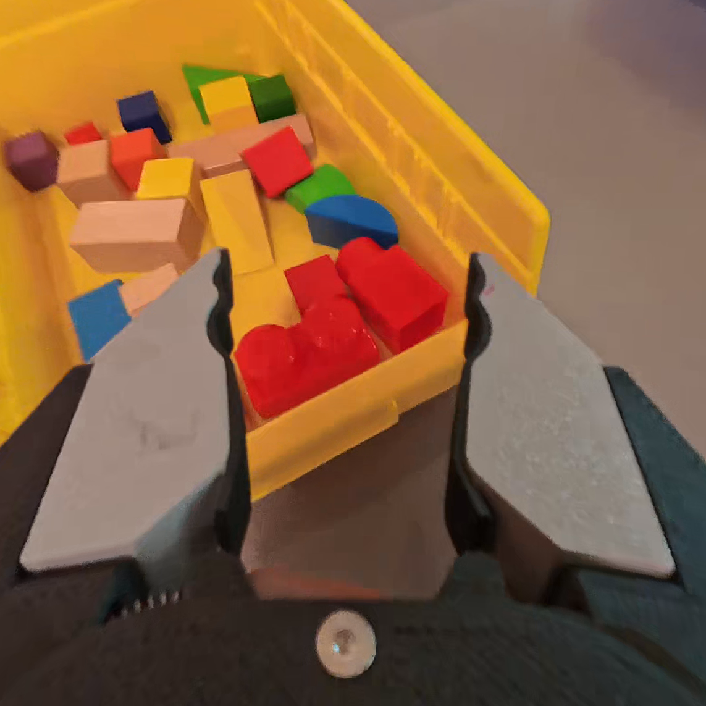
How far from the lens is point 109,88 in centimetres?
31.2

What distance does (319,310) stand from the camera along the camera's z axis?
0.226 m

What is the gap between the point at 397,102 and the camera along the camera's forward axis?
208mm

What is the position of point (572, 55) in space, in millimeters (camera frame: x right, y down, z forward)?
(161, -219, 337)

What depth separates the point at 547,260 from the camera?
0.271 metres

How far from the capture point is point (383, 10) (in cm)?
37.7

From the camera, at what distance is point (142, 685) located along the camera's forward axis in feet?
0.167

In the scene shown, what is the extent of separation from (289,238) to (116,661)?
256 mm

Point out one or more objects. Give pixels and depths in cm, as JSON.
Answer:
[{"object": "smaller red cube", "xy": [277, 160], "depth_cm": 27.1}, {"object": "red blocks", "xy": [336, 326], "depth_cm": 22.3}]

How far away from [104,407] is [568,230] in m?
0.268

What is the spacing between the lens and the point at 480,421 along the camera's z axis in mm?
81

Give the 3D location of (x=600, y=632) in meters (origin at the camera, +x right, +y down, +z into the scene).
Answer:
(0.026, 0.028, 0.055)

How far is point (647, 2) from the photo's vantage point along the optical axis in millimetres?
354
